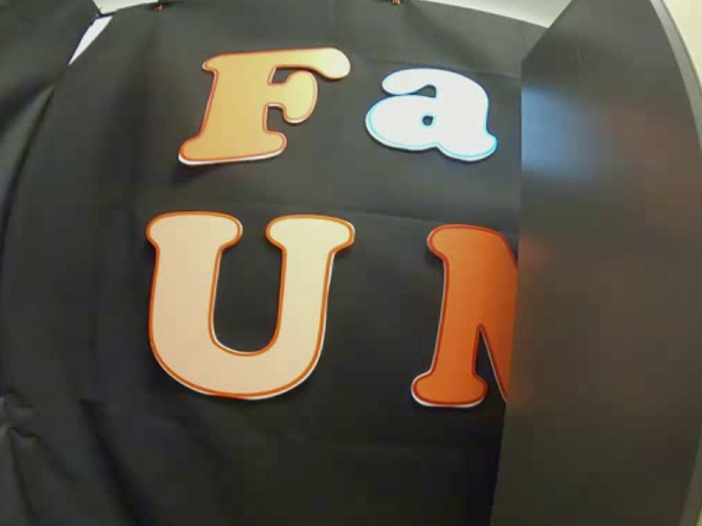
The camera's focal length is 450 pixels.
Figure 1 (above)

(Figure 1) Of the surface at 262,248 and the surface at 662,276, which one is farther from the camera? The surface at 262,248.
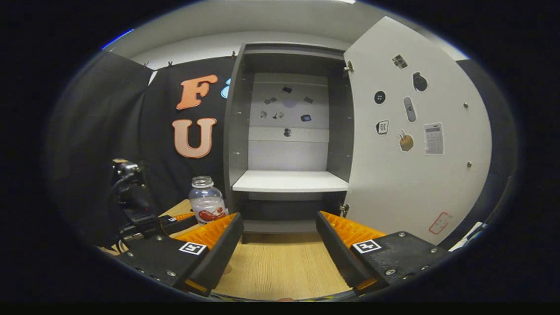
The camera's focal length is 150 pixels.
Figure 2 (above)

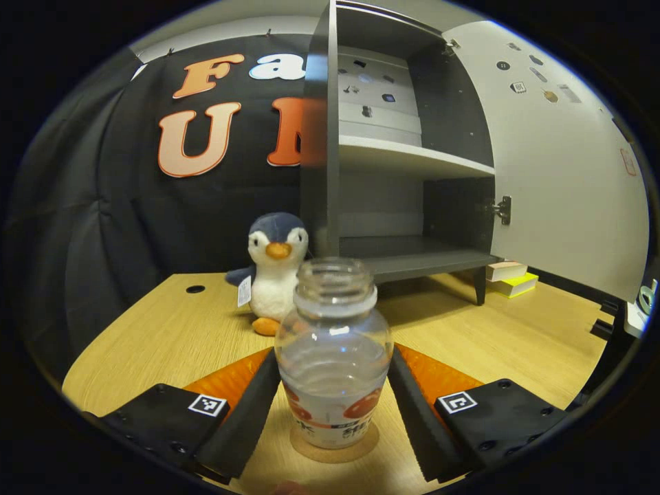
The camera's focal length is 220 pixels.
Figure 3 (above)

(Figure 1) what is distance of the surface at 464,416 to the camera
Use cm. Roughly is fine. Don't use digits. Sixty centimetres.
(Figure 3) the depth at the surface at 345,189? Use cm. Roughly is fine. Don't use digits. Fifty-four centimetres.
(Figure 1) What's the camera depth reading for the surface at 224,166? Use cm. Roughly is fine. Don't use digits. Seventy centimetres.
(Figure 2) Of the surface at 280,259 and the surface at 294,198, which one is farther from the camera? The surface at 294,198.
